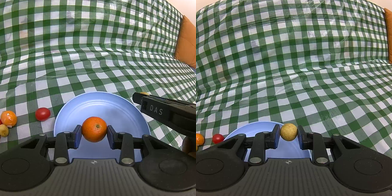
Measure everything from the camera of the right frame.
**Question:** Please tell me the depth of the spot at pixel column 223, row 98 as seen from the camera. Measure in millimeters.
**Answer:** About 367 mm.

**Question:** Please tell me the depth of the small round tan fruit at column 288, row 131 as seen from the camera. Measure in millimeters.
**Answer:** About 123 mm.

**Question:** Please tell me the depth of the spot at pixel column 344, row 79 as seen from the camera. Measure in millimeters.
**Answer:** About 409 mm.

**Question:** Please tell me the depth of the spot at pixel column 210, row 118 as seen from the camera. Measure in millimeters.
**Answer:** About 288 mm.

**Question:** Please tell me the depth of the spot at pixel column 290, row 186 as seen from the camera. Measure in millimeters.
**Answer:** About 38 mm.

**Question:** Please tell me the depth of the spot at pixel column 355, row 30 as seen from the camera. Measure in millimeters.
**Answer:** About 450 mm.

